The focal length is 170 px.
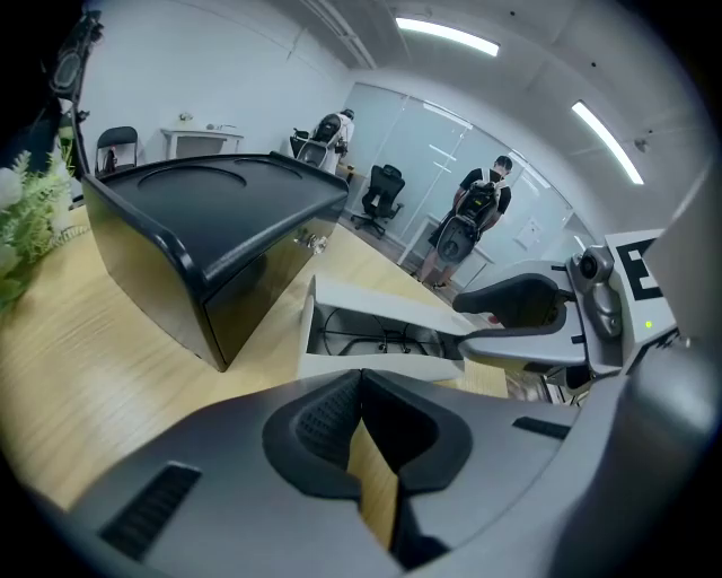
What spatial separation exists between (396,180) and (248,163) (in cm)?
244.5

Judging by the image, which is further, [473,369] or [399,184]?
[399,184]

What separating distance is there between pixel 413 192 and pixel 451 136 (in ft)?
3.89

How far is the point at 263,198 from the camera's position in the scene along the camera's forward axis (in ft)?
0.34

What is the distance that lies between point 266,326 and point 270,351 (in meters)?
0.02

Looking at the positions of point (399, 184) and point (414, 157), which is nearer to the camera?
point (399, 184)

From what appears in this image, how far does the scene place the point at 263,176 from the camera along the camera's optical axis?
0.456ft

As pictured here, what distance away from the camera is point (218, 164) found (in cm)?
11.9

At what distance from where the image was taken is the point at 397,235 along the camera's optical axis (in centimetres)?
307.9

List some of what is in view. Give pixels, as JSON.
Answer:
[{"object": "glasses case", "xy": [377, 366]}]

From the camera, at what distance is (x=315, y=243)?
15.8 cm

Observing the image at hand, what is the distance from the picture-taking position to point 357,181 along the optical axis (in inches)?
110.72

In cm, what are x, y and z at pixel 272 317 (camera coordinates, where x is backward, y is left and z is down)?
(-12.4, 6.8, 2.5)

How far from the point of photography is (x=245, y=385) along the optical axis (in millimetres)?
84

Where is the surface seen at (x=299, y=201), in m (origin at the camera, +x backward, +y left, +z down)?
(-0.126, 0.048, -0.068)

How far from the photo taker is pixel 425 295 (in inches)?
10.39

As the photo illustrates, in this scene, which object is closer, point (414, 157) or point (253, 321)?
point (253, 321)

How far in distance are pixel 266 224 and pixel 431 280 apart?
251.2 cm
